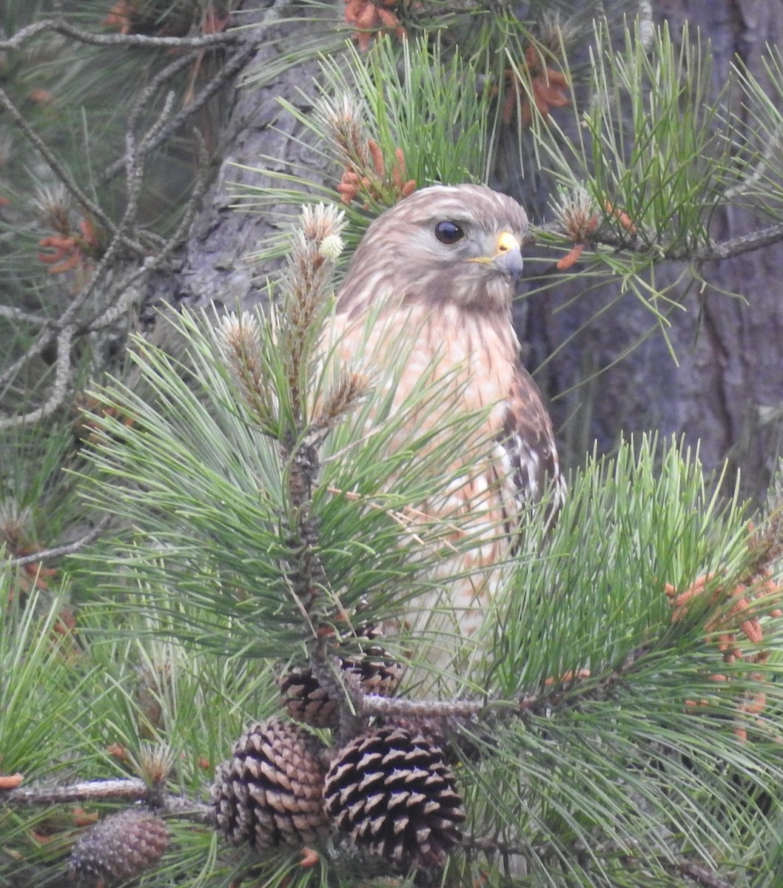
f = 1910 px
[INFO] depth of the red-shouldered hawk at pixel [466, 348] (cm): 105.9
